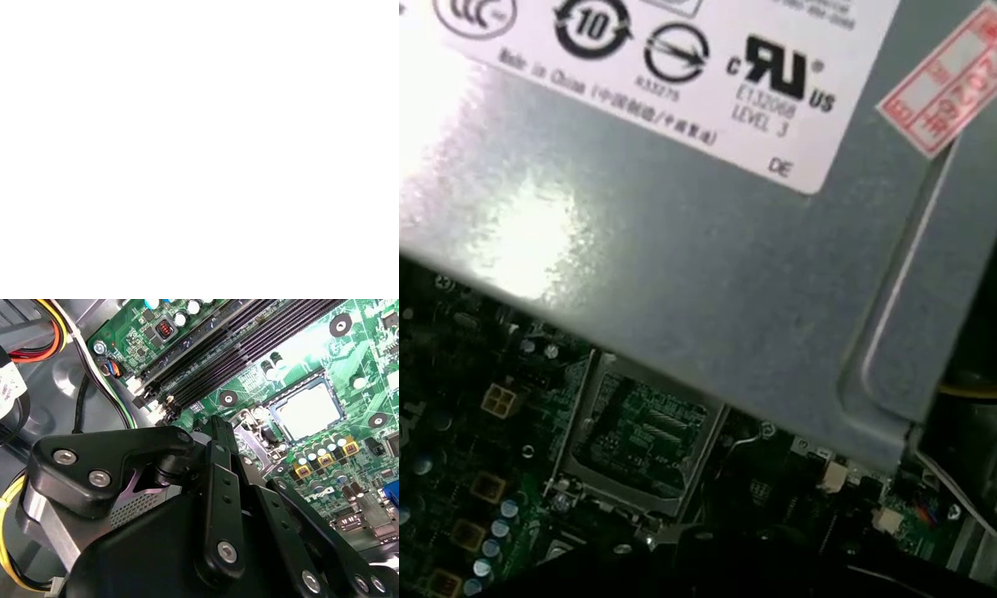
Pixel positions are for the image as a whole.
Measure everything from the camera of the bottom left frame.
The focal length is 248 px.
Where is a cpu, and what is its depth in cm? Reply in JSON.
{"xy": [310, 411], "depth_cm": 16.1}
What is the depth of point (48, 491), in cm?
6.9
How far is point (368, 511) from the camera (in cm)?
19.8
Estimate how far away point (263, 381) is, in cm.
15.7
